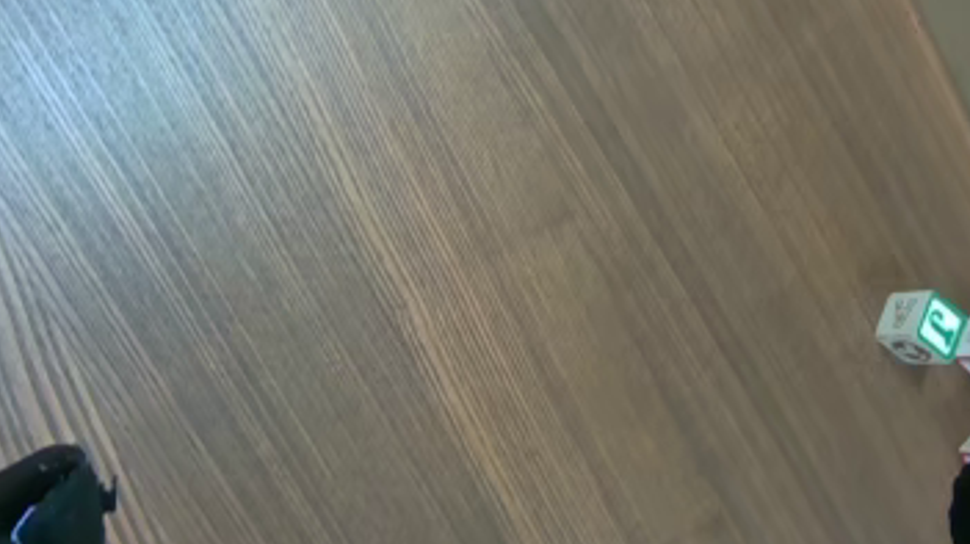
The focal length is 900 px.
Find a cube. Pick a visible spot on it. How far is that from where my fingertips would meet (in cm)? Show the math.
Where the fingertips would meet: at (534, 497), depth ≈ 9.5 cm
Cube: at (918, 318), depth ≈ 48.8 cm
Forward = object depth − fingertip depth = 48.8 − 9.5 = 39.3 cm
Right of the fingertips ≈ 20.6 cm
Down from the fingertips ≈ 4.2 cm
Distance = √(forward² + right² + down²) = √(39.3² + 20.6² + 4.2²) = 44.6 cm
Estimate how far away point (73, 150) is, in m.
0.358
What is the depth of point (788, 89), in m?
0.518
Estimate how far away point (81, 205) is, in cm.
35.5
